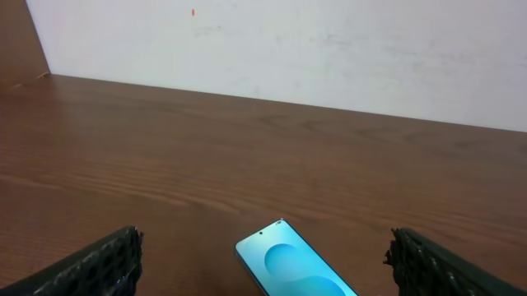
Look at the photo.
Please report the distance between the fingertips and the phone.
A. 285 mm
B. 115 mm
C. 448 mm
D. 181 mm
D.

